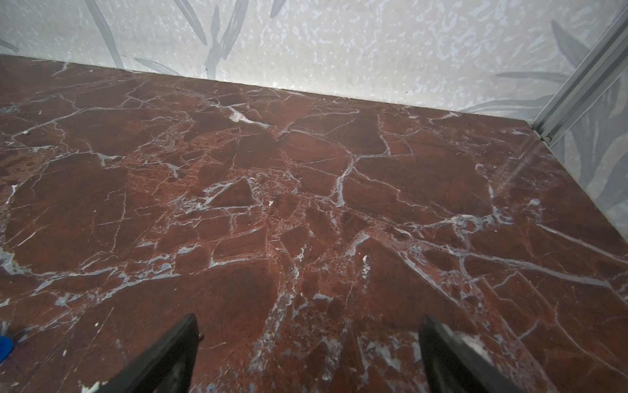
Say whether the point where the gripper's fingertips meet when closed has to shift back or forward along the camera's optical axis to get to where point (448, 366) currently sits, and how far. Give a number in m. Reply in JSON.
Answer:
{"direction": "back", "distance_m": 0.019}

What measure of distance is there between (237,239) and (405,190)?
7.16 inches

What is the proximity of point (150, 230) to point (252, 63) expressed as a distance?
337 millimetres

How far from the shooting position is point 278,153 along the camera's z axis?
0.277m

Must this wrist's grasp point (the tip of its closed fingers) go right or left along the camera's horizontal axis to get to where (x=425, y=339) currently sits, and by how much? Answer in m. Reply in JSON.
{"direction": "right", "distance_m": 0.048}

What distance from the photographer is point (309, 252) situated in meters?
0.193

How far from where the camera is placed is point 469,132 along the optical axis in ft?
1.058

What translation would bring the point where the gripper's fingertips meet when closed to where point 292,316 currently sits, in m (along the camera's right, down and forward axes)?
(-0.011, 0.029, 0.065)

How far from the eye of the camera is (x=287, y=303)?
0.165m

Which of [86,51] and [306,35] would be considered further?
[86,51]

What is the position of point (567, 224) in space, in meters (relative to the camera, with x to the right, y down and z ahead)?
(0.264, 0.024, 0.223)

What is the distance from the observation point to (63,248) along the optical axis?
18.7cm

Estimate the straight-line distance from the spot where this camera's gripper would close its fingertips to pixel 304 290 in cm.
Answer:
7.8

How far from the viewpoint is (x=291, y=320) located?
15.8 cm

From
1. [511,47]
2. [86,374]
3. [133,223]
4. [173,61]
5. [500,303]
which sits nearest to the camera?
[86,374]

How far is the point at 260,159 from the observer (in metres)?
0.268

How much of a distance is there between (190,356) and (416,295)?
157mm

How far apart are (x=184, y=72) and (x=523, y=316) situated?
58.8 centimetres

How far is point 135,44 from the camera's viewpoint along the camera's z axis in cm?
42.8

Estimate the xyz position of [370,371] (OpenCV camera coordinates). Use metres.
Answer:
(0.041, 0.103, 0.141)

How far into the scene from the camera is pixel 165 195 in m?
0.227

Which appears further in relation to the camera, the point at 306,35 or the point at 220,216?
the point at 306,35

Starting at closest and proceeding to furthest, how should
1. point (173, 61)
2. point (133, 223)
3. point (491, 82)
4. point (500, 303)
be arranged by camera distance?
point (500, 303), point (133, 223), point (491, 82), point (173, 61)

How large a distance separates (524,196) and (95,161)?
489 mm

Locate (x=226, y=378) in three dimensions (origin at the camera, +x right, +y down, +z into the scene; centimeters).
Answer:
(-4.9, 10.4, 13.7)

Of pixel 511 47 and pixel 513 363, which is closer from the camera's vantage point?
pixel 513 363

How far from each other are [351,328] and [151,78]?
0.486 metres
